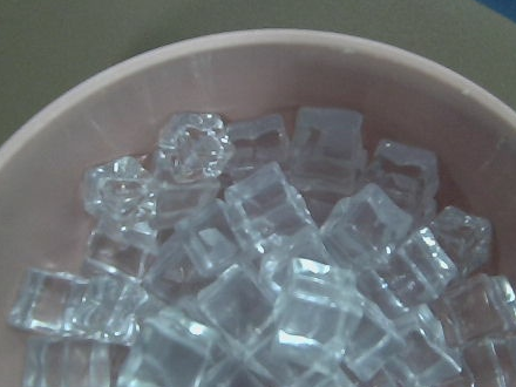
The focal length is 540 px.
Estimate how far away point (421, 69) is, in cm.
13.8
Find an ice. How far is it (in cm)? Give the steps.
Pixel: (68, 372)
Edge pixels: (25, 368), (110, 377)
Apparent span = √((110 − 25)² + (377 − 368)²) = 85 px
Actual span ≈ 2.9 cm
Depth = focal length × actual span / apparent span = 540 × 2.9 / 85 = 18.4 cm
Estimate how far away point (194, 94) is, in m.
0.166
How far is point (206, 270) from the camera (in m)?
0.188
